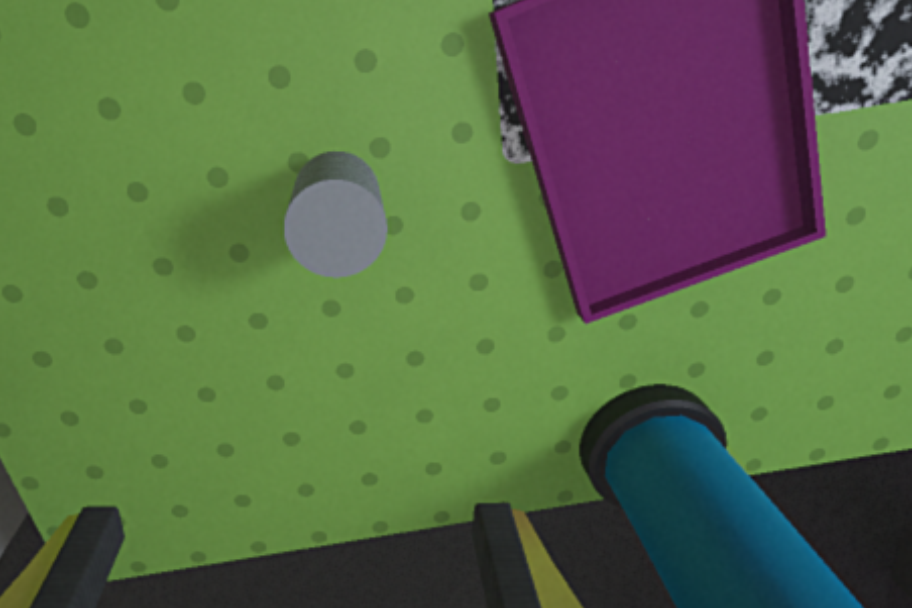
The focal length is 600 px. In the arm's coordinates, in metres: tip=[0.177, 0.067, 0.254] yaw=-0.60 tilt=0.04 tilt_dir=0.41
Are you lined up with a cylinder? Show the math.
Cylinder: pixel (335, 215)
Spot straight below the gripper: (324, 221)
Error right in the image ≈ 0.006 m
Error up in the image ≈ 0.003 m
Image right, in the arm's axes = (cos(yaw), sin(yaw)) = (cos(-0.60), sin(-0.60)) = (0.825, -0.565)
Image up, in the arm's axes = (-sin(yaw), cos(yaw)) = (0.565, 0.825)
Move = error right · image right + error up · image up = 0.006 · (0.825, -0.565) + 0.003 · (0.565, 0.825) = (0.007, -0.001) m
Target = tip + move = (0.177, 0.067) + (0.007, -0.001) = (0.184, 0.066) m
Length of the move = √(0.007² + (-0.001)²) = 0.007 m
Lined up (within 0.02 m)? 0.007 < 0.02, so yes
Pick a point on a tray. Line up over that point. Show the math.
Tray: pixel (672, 108)
Spot straight below the gripper: (324, 221)
Error right in the image ≈ 0.181 m
Error up in the image ≈ 0.042 m
Image right, in the arm's axes = (cos(yaw), sin(yaw)) = (cos(-0.60), sin(-0.60)) = (0.825, -0.565)
Image up, in the arm's axes = (-sin(yaw), cos(yaw)) = (0.565, 0.825)
Move = error right · image right + error up · image up = 0.181 · (0.825, -0.565) + 0.042 · (0.565, 0.825) = (0.173, -0.068) m
Target = tip + move = (0.177, 0.067) + (0.173, -0.068) = (0.350, -0.001) m
Length of the move = √(0.173² + (-0.068)²) = 0.186 m
Already lined up (within 0.02 m)? 0.186 ≥ 0.02, so no
